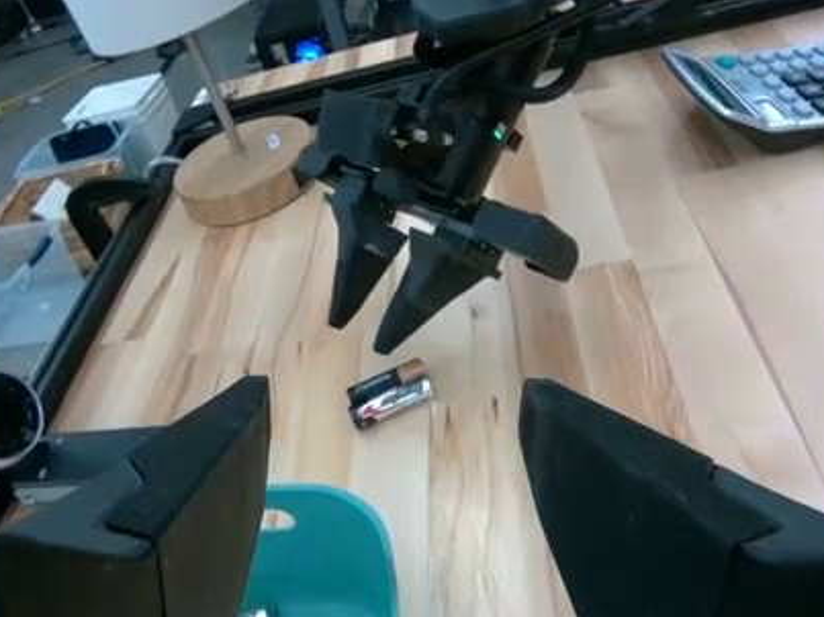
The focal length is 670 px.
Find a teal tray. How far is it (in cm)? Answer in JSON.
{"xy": [324, 562], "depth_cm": 28.6}
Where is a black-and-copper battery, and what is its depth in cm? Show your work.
Pixel: (393, 393)
Opposite edges: (348, 410), (428, 378)
Apparent size = sqrt((428 - 348)**2 + (410 - 378)**2) = 86 px
True size ~ 4.9 cm
Distance from the camera = focal length * true size / apparent size = 670 * 4.9 / 86 = 38.2 cm
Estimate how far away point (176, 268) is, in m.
0.573
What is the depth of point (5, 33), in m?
5.239
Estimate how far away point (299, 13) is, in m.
2.311
